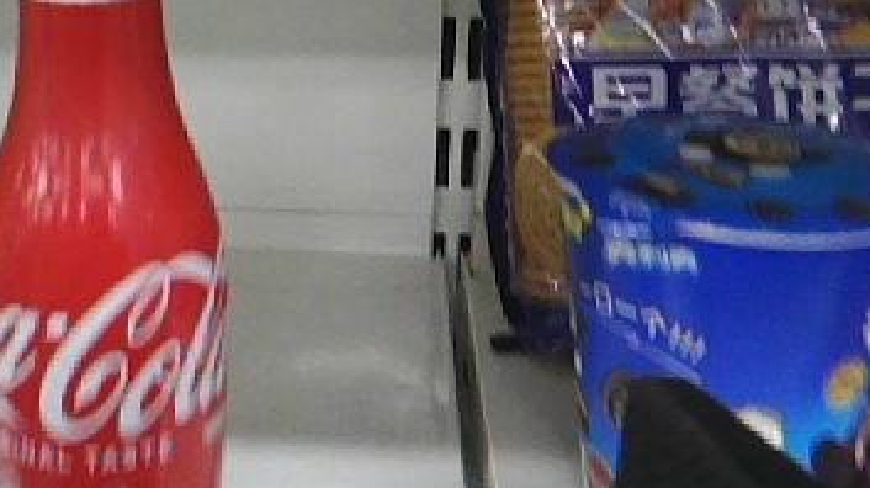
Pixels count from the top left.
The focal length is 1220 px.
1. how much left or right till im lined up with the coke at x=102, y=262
left 3.5cm
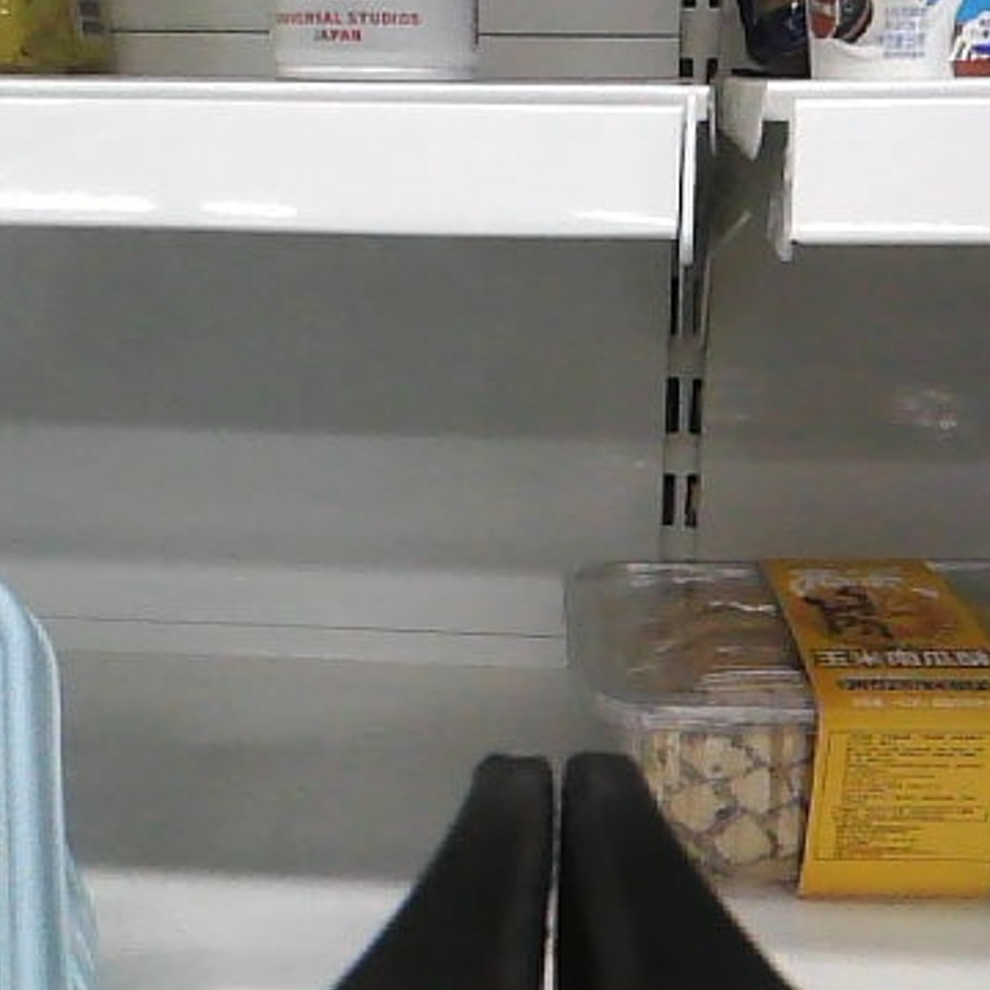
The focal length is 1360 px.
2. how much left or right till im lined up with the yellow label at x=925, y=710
right 12.8cm
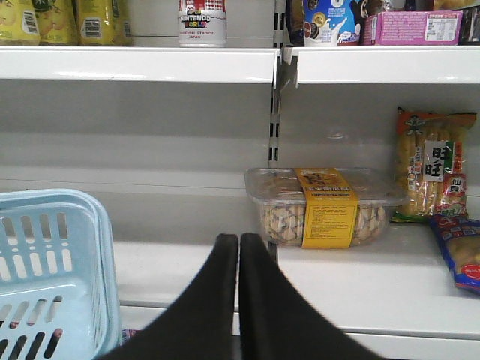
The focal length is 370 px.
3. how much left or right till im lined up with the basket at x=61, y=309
left 18.4cm
